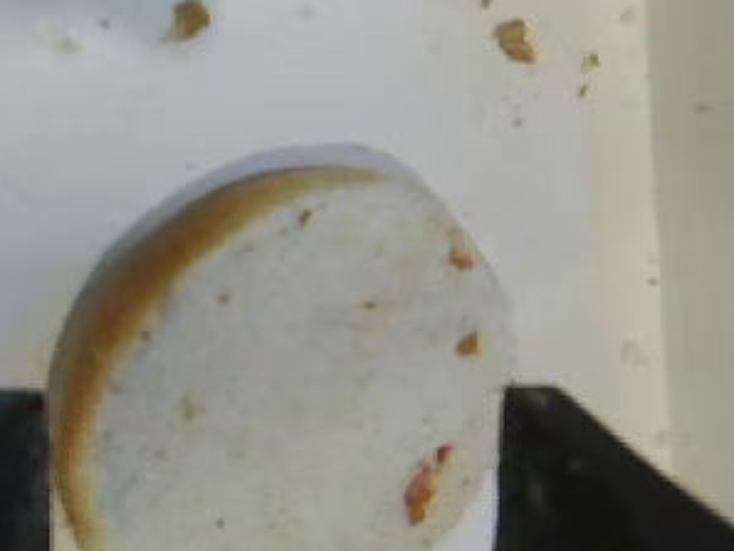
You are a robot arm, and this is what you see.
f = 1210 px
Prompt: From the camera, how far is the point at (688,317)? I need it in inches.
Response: 10.6 inches

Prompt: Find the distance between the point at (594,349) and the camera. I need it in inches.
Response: 10.5 inches

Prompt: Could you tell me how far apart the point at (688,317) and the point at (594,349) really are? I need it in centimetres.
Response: 2.2 centimetres

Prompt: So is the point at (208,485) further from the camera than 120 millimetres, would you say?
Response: Yes

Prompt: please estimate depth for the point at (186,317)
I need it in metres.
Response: 0.193 metres

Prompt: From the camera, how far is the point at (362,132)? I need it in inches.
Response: 8.3 inches

